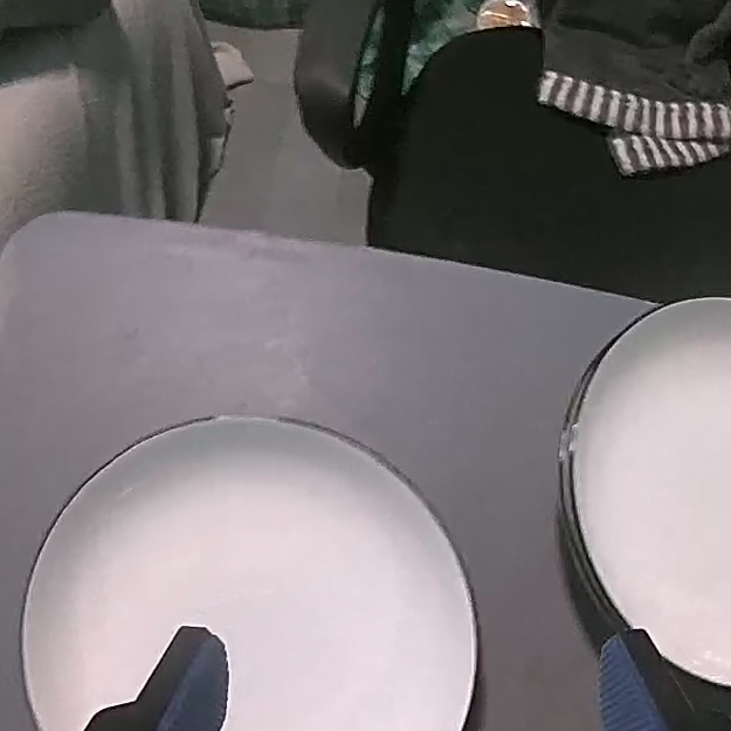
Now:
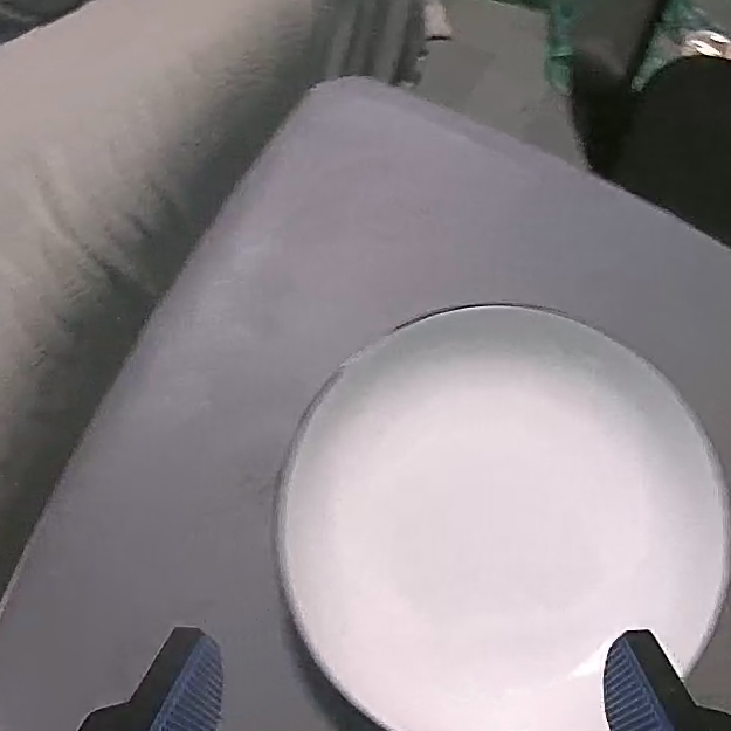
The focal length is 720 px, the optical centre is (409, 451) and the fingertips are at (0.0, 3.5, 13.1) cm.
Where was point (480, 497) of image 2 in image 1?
[222, 613]
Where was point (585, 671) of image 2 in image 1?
out of view
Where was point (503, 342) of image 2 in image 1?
[194, 461]
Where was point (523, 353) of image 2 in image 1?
[219, 465]
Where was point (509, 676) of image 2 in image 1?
out of view
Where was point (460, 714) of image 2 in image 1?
out of view
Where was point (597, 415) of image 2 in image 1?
[319, 501]
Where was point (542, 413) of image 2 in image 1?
[264, 513]
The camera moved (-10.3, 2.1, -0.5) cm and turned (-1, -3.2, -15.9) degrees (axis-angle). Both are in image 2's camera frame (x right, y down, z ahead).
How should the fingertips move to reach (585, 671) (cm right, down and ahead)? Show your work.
Same point in image 1: out of view, so can't triangulate
Depth ≈ 26.7 cm
Right of the camera ≈ 6.9 cm
Down from the camera ≈ 8.6 cm
From the fingertips = (right, down, depth) - fingertips = (6.9, 8.6, 26.7) - (0.0, 3.5, 13.1) = (6.9, 5.1, 13.6) cm
Between the fingers? no
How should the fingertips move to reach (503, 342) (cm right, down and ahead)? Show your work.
Same point in image 1: (194, 461)
Lens distortion: small
With the camera's turn undone = (194, 461) rotated by (1, 3.2, 15.9) degrees = (244, 396)
Parallax in x = 244 - 503 = -259 px
Pixels from centre = 244 - 409 = -165 px
Depth = (focal length * move right - pixels from centre * move ahead) / parallax = (720 * (-10.3) - (-165) * (-0.5)) / (-259) = (-7416 - 82.5) / (-259) = -7498.5 / (-259) = 29.0 cm
Right of the camera = (x - centre x) * depth / focal length = (503 - 409) * 29.0 / 720 = 3.8 cm
Down from the camera = (y - centre y) * depth / focal length = (342 - 451) * 29.0 / 720 = -4.4 cm
From the fingertips = (right, down, depth) - fingertips = (3.8, -4.4, 29.0) - (0.0, 3.5, 13.1) = (3.8, -7.9, 15.9) cm
Between the fingers? no
